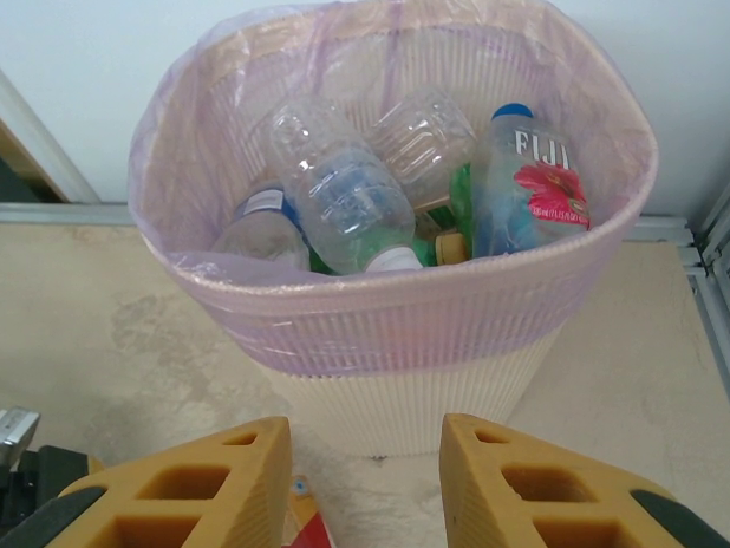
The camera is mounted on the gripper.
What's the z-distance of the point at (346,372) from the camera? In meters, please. 0.24 meters
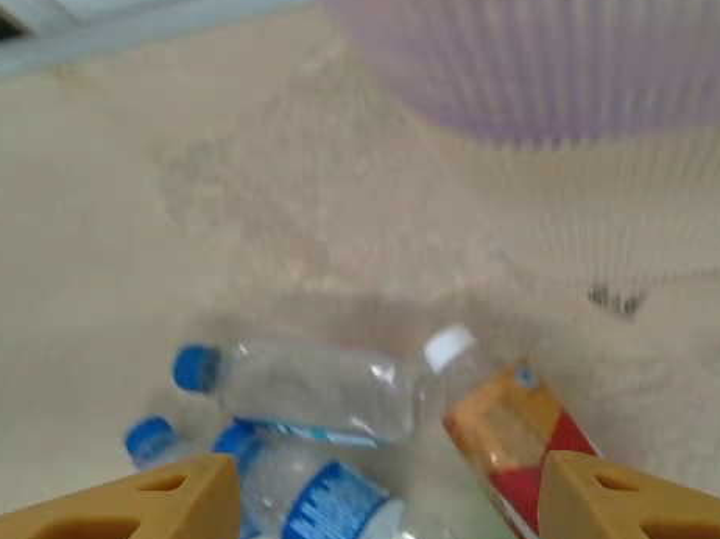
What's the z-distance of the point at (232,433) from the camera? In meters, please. 0.37 meters
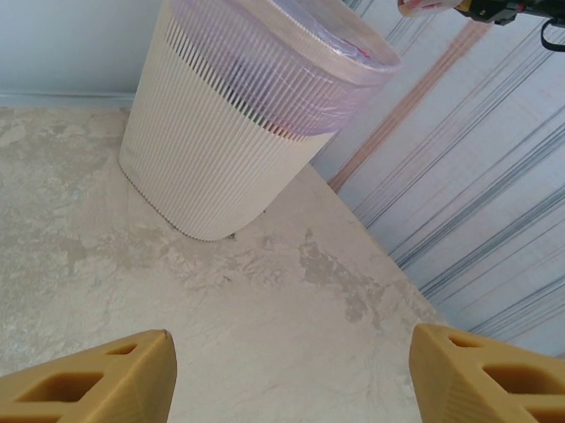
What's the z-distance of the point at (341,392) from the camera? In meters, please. 0.48 meters
